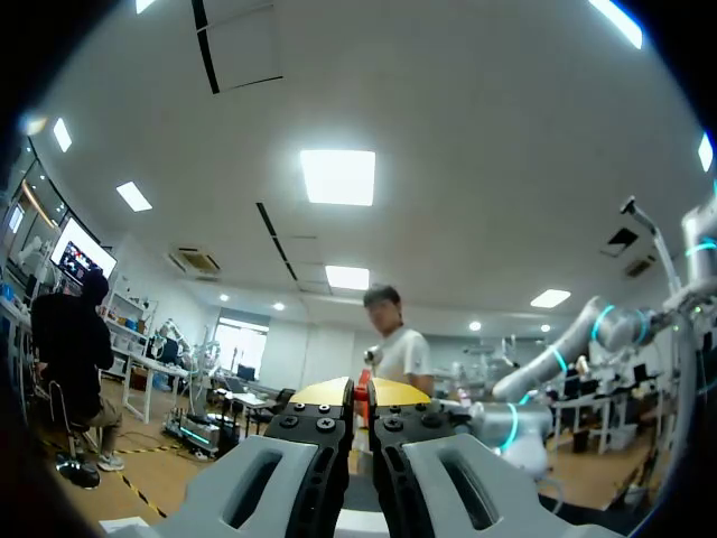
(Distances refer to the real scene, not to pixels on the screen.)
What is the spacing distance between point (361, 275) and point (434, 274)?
1005 mm

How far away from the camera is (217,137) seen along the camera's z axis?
1.448m

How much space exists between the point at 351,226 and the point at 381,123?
121.8cm

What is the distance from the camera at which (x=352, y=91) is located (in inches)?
46.97

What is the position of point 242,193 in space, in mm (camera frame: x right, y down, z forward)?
(-1218, -843, 2059)

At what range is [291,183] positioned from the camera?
1.962 m

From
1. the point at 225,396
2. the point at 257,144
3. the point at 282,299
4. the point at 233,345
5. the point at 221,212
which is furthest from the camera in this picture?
the point at 233,345

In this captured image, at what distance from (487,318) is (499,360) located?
2.438 metres

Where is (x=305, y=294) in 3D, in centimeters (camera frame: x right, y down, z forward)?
(-101.2, 29.4, 402.0)

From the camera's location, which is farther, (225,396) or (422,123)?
(225,396)

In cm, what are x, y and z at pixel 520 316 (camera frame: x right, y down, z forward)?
(326.5, 82.2, 413.8)

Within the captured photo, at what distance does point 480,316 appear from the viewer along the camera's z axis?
13.783 ft

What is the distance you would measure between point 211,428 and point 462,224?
10.935ft

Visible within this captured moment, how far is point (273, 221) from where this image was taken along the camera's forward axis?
8.034ft

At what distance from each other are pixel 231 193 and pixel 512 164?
2.634 m

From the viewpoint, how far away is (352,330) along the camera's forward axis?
16.984 ft

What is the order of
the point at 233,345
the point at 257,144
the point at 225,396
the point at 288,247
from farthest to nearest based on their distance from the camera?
the point at 233,345
the point at 288,247
the point at 225,396
the point at 257,144

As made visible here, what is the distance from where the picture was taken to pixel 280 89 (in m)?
1.150

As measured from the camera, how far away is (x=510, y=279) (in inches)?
122.16

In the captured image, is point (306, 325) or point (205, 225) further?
point (306, 325)

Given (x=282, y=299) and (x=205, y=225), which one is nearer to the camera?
(x=205, y=225)

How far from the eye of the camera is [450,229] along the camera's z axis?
234.9 cm

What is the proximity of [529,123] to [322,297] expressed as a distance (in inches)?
148.77
